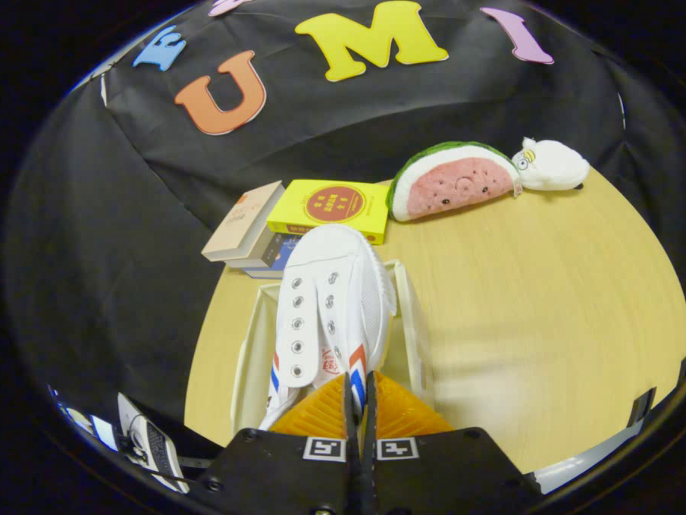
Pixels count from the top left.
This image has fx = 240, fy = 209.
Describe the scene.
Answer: A gripper is at a light wooden table, with a white lace-up style shoe in front of it above a pale bin. Behind are books, a yellow box and plush toys. Colorful letters hang on a black cloth backdrop.
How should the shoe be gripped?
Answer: Pinch it gently but firmly so the soft upper isn't crushed and it doesn't slip.
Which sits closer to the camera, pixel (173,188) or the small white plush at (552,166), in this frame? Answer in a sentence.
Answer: That's the small white plush at (552,166).
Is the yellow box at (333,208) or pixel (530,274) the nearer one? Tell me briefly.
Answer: Pixel (530,274), it seems.
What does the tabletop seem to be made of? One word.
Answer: Wood
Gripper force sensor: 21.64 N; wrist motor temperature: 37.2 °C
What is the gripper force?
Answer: 21.64 N
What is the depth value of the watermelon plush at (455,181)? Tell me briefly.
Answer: Depth: 41.3 cm.
